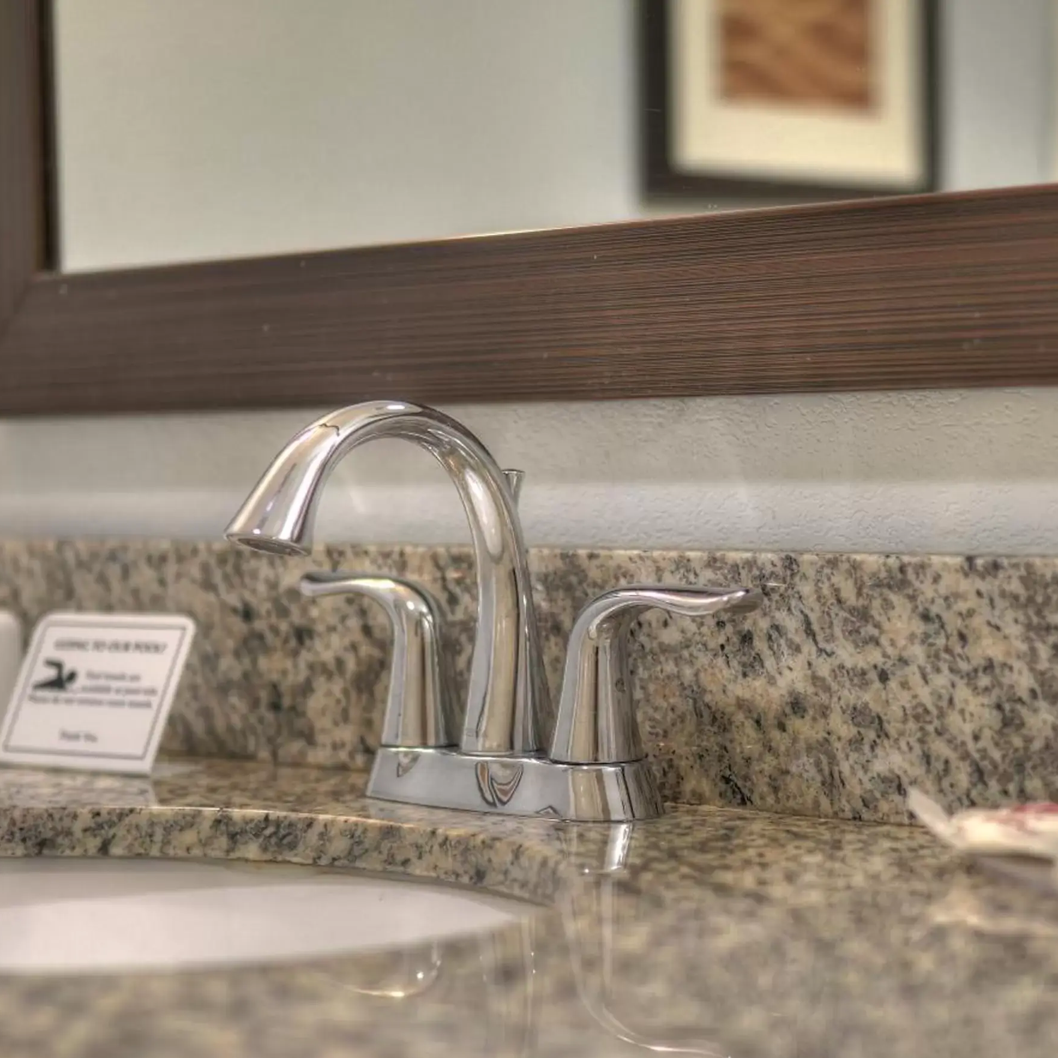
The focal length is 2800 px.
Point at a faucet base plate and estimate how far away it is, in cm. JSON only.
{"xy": [513, 785], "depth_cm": 126.7}
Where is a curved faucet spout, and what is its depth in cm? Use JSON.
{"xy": [495, 555], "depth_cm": 126.7}
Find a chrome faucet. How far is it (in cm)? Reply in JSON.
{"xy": [502, 641], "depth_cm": 127.4}
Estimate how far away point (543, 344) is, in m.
1.33
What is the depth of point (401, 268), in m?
1.38
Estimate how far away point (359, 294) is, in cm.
139.3
